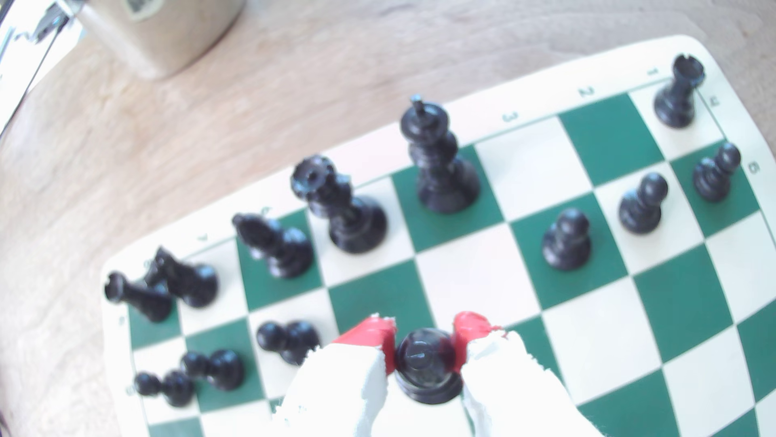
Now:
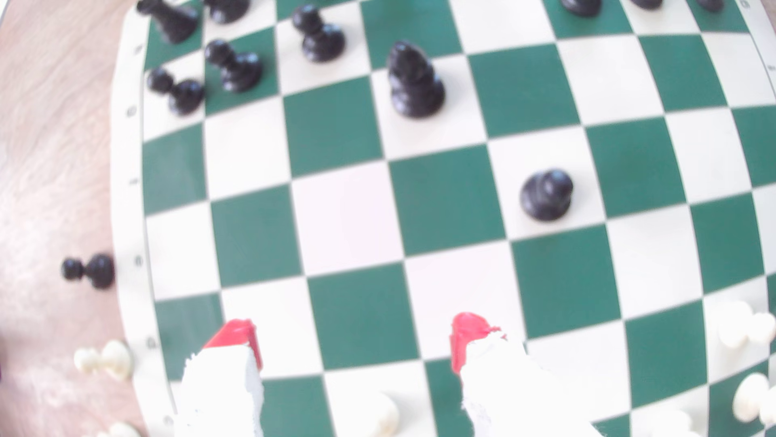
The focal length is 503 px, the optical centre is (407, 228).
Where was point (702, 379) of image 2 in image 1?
out of view
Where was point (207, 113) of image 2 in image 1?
[201, 409]
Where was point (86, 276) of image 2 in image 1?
out of view
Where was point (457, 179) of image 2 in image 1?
out of view
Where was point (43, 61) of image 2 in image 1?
[33, 299]
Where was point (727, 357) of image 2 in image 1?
out of view
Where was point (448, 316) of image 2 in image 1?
out of view
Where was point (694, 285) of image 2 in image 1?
out of view
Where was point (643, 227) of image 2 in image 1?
out of view
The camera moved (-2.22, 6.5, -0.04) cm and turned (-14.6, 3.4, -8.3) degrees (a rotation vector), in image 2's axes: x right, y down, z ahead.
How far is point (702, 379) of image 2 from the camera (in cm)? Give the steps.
Same point in image 1: out of view, so can't triangulate
Depth by eye ≈ 15.6 cm
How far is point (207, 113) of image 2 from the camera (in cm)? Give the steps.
Same point in image 1: (201, 409)
Lens distortion: too large to triangulate
Depth by eye ≈ 19.5 cm
